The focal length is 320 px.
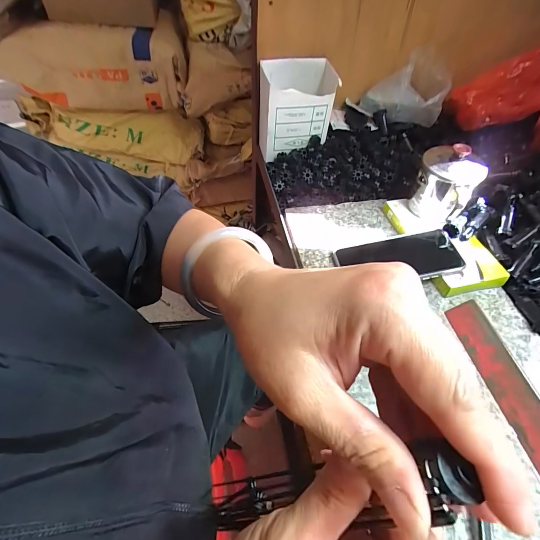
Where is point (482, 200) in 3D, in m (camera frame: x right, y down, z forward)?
(0.316, -0.103, 0.473)

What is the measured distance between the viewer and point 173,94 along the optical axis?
3.036 feet

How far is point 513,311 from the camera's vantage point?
412mm

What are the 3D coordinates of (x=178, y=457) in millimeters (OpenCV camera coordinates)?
(-91, 187, 317)

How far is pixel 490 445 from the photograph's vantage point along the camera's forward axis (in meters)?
0.094

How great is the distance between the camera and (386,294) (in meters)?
0.105

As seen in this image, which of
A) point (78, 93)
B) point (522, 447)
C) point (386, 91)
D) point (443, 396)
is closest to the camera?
point (443, 396)

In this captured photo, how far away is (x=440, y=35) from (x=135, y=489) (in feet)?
2.578

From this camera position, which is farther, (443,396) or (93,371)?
(93,371)

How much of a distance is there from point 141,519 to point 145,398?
91mm

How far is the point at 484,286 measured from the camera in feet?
1.397

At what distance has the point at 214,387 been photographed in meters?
0.486

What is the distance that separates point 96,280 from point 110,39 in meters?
0.918

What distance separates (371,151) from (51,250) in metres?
0.539

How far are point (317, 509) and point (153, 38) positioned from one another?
1098 mm

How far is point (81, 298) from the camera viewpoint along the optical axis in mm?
226

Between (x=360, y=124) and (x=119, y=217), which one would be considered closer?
(x=119, y=217)

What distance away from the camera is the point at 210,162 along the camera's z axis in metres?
1.150

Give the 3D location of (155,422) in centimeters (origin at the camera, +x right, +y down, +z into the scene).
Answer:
(-9.6, 12.8, 26.6)

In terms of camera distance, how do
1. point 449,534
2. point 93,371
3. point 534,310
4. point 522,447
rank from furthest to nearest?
point 534,310 > point 522,447 > point 449,534 > point 93,371

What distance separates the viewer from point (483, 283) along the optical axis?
420mm

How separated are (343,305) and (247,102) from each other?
3.581 ft

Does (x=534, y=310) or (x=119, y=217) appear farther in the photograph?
(x=534, y=310)
